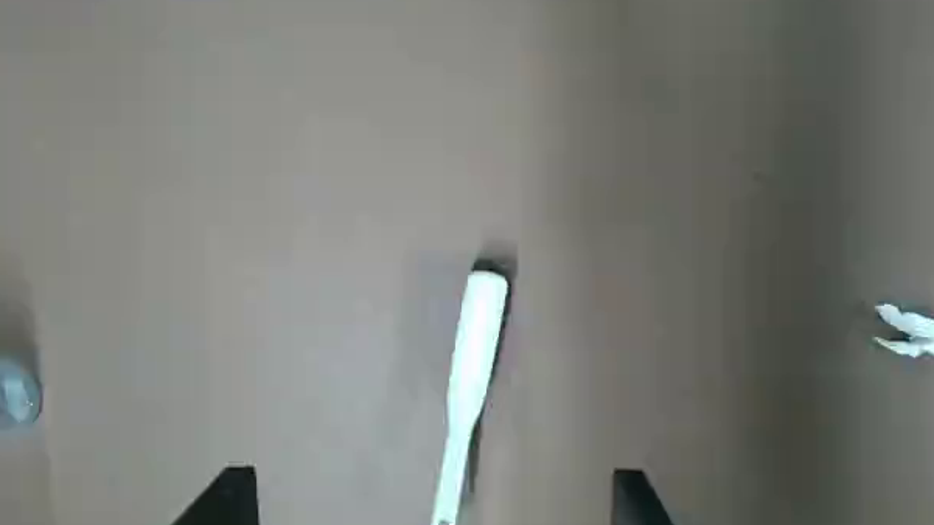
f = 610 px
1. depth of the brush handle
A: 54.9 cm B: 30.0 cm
A
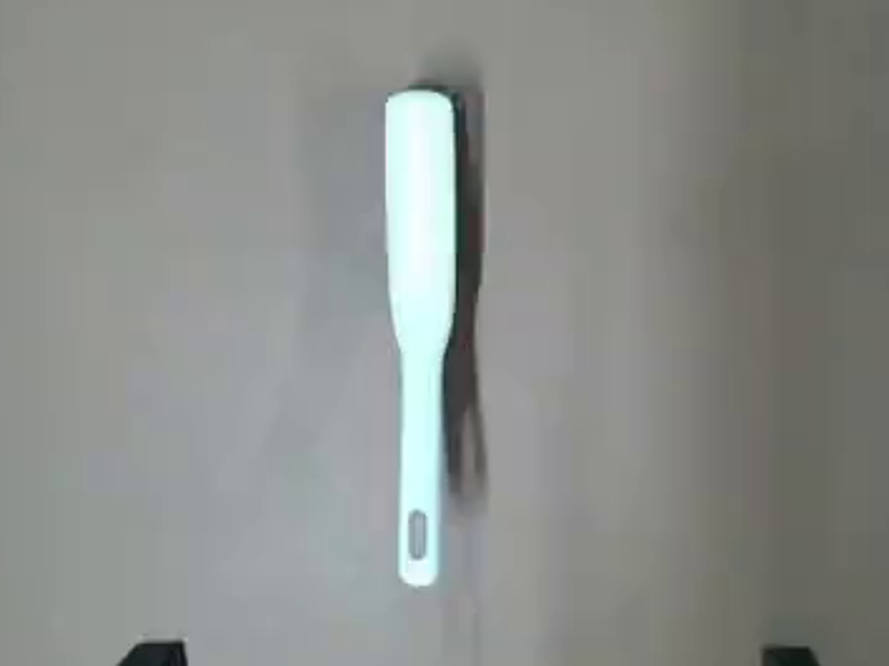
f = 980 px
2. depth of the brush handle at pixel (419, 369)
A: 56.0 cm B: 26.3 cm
A
